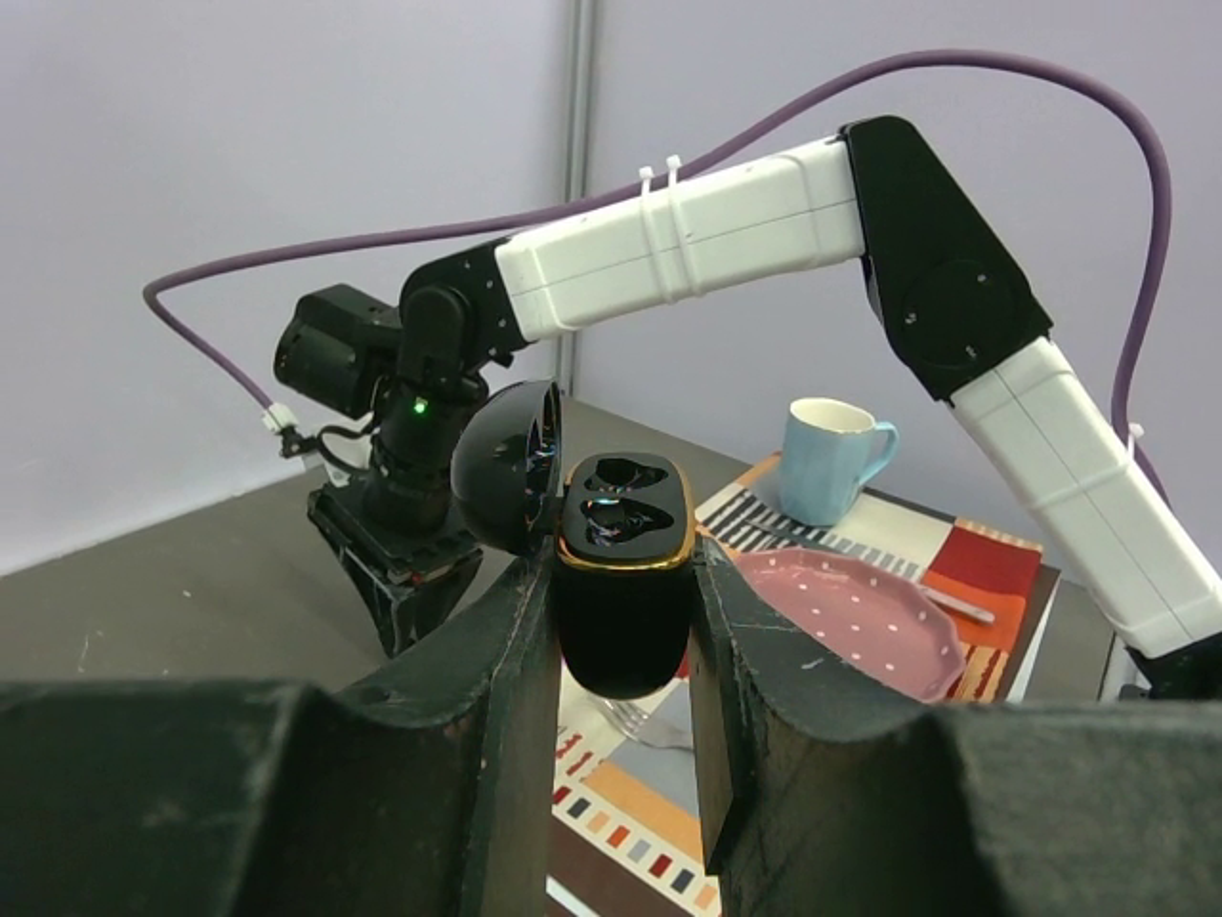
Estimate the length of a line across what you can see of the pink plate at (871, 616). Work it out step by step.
Real span: about 18.1 cm
Edge pixels: (771, 550), (959, 675)
Span in the image = sqrt((959 - 771)^2 + (675 - 550)^2) = 226 px
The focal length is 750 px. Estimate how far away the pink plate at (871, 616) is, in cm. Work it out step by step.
Depth = focal length * real span / span in the image = 750 * 18.1 / 226 = 60.1 cm
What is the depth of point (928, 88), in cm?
70.7
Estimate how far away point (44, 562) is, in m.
0.594
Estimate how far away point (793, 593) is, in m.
0.623
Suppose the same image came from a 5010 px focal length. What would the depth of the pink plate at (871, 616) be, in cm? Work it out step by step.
Depth = focal length * real span / span in the image = 5010 * 18.1 / 226 = 401.2 cm
